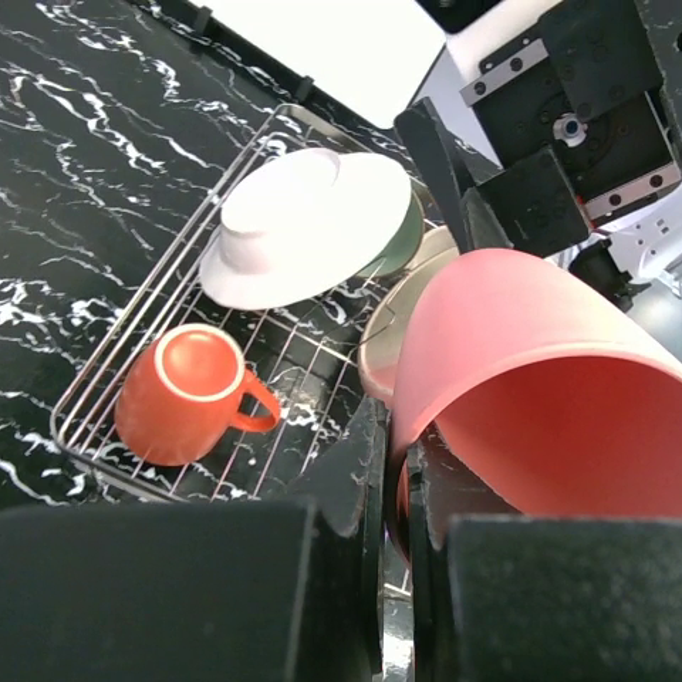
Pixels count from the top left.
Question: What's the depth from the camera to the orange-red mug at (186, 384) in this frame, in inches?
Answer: It's 13.9 inches away.

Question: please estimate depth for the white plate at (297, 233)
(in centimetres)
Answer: Looks like 43.7 centimetres.

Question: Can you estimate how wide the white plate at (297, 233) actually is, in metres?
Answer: About 0.204 metres.

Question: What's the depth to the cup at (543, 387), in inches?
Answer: Close to 7.4 inches.

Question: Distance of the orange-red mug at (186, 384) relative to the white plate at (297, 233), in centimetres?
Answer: About 15.1 centimetres apart.

